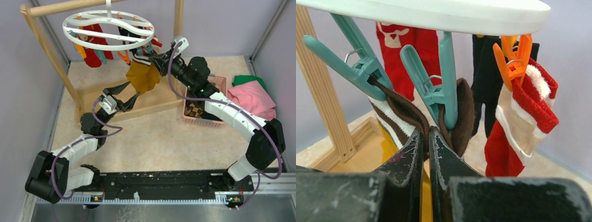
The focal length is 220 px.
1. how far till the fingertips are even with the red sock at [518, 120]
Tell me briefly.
About 40 mm, forward only.
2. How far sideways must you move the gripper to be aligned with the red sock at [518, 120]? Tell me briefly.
Something like 85 mm right.
